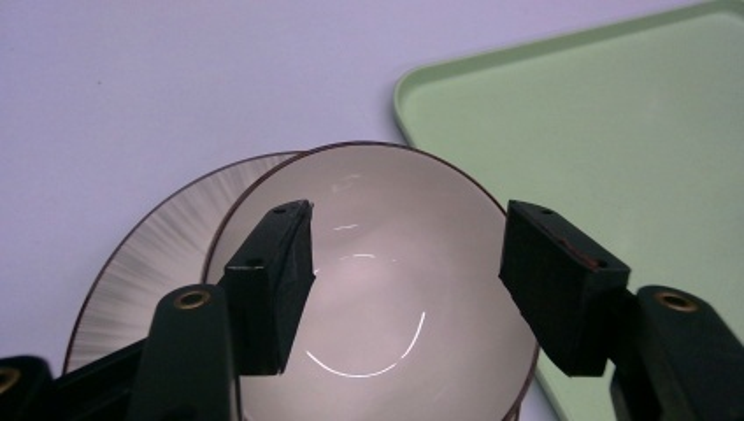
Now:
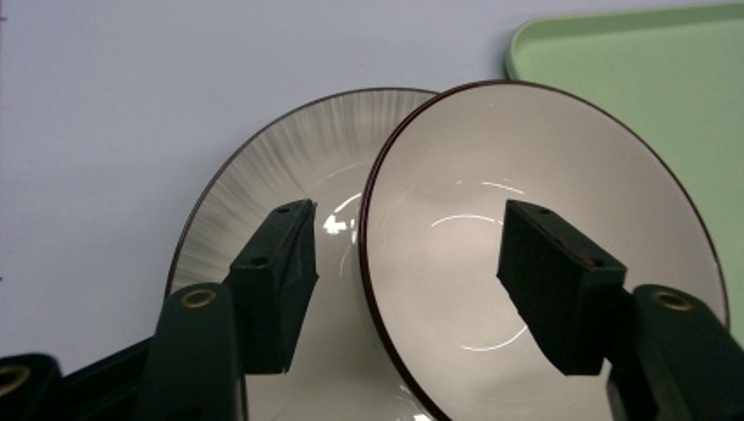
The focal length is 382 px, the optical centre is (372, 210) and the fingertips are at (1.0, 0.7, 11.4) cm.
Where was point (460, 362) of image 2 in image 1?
[344, 395]
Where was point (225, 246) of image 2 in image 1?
[128, 316]
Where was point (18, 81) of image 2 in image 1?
out of view
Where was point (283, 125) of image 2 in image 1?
[174, 202]
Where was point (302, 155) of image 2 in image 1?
[200, 224]
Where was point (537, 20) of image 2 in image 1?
[417, 68]
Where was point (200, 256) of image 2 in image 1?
[101, 330]
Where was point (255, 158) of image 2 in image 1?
[151, 235]
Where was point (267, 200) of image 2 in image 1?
[170, 268]
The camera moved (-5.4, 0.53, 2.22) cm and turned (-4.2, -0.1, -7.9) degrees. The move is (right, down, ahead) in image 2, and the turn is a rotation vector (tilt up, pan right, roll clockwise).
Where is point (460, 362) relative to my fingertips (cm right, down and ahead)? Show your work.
Match in image 1: (344, 395)
Lens distortion: small
Corrected for the turn = (344, 395) rotated by (4.2, 0.1, 7.9) degrees = (323, 356)
Parallax in x = 323 − 460 = -137 px
Pixels from centre = 323 − 372 = -49 px
Depth = (focal length × move right − pixels from centre × move ahead) / parallax = (382 × (-5.4) − (-49) × 2.22) / (-137) = (-2062.8 − (-108.78)) / (-137) = -1954.02 / (-137) = 14.3 cm
Right of the camera = (x − centre x) × depth / focal length = (460 − 372) × 14.3 / 382 = 3.3 cm
Down from the camera = (y − centre y) × depth / focal length = (362 − 210) × 14.3 / 382 = 5.7 cm
From the fingertips = (right, down, depth) − fingertips = (3.3, 5.7, 14.3) − (1.0, 0.7, 11.4) = (2.3, 5.0, 2.9) cm
Between the fingers? no
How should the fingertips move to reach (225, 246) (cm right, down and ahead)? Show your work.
Match in image 1: (128, 316)
Lens distortion: small
Corrected for the turn = (128, 316) rotated by (4.2, 0.1, 7.9) degrees = (122, 253)
Parallax in x = 122 − 225 = -103 px
Pixels from centre = 122 − 372 = -250 px
Depth = (focal length × move right − pixels from centre × move ahead) / parallax = (382 × (-5.4) − (-250) × 2.22) / (-103) = (-2062.8 − (-555)) / (-103) = -1507.8 / (-103) = 14.6 cm
Right of the camera = (x − centre x) × depth / focal length = (225 − 372) × 14.6 / 382 = -5.6 cm
Down from the camera = (y − centre y) × depth / focal length = (246 − 210) × 14.6 / 382 = 1.4 cm
From the fingertips = (right, down, depth) − fingertips = (-5.6, 1.4, 14.6) − (1.0, 0.7, 11.4) = (-6.6, 0.7, 3.2) cm
Between the fingers? no
